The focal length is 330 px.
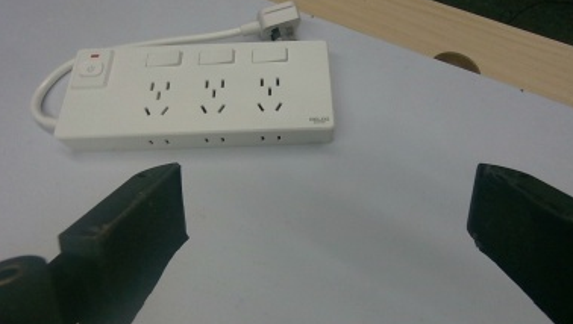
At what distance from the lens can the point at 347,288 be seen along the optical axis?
0.220m

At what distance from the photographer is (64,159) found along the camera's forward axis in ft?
0.872

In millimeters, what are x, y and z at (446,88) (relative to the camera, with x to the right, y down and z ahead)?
(138, -63, 279)

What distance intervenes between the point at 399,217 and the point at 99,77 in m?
0.256

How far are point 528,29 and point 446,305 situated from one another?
131.9 centimetres

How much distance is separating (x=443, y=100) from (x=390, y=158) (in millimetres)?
74

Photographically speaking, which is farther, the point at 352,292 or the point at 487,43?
the point at 487,43

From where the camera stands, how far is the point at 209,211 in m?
0.245

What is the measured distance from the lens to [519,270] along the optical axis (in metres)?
0.078

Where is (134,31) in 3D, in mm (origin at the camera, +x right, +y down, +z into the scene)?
(-146, -126, 316)

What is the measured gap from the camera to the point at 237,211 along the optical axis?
0.244 meters

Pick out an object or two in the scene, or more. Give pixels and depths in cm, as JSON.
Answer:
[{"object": "power strip", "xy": [203, 91], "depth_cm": 25.8}]

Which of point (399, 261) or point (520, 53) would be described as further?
point (520, 53)

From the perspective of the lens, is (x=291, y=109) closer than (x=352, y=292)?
No

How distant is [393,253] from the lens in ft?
0.747

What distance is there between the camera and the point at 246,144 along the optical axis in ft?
0.857

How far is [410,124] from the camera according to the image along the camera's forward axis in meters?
0.266

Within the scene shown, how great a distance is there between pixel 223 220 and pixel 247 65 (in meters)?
0.124
